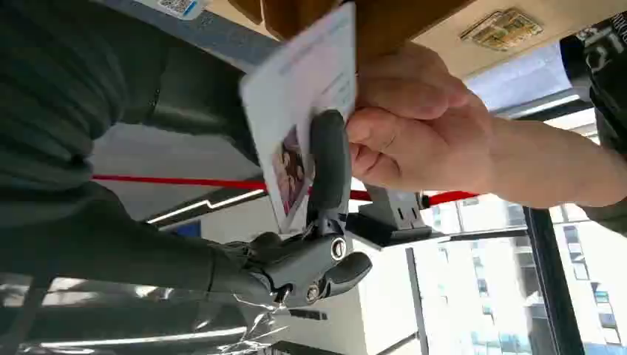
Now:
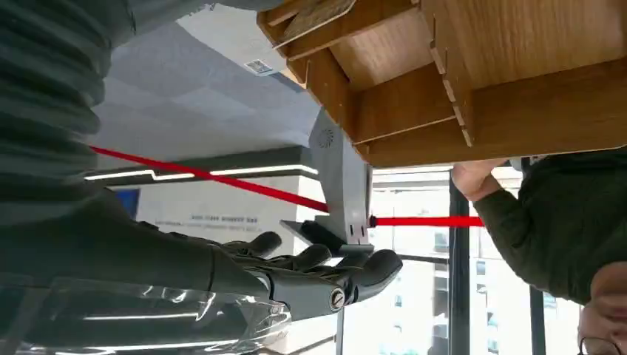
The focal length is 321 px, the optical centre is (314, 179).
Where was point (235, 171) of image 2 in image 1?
hidden
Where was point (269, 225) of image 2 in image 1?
hidden
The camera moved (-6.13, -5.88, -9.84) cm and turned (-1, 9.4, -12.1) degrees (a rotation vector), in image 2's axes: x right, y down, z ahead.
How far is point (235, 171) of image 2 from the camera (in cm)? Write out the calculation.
In image 1: hidden, so can't triangulate
Depth: about 350.4 cm
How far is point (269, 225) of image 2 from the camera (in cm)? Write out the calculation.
In image 1: hidden, so can't triangulate
Depth: about 300.0 cm
